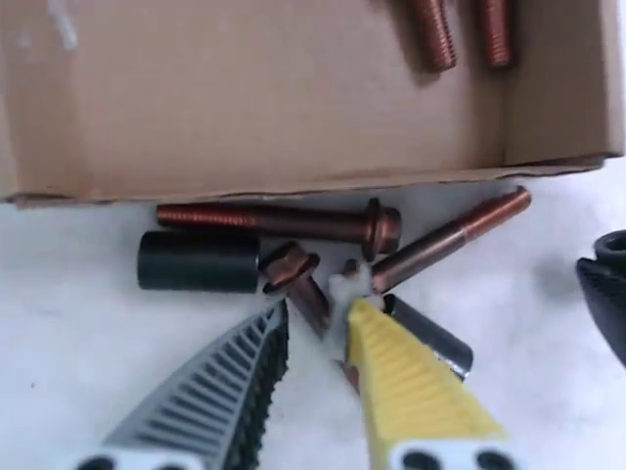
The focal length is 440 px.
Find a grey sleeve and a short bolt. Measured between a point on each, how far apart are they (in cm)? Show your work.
Grey sleeve: pixel (429, 335), depth ≈ 15.4 cm
Short bolt: pixel (290, 267), depth ≈ 15.2 cm
Gap in the image plane ≈ 5.4 cm
Depth gap = 15.4 − 15.2 = 0.2 cm
Straight-line distance = √(gap in the image plane² + depth gap²) = √(5.4² + 0.2²) = 5.4 cm
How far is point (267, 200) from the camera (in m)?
0.157
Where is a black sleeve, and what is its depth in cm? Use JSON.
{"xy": [198, 261], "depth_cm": 14.2}
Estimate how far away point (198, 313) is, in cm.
15.6
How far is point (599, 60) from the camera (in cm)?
12.6
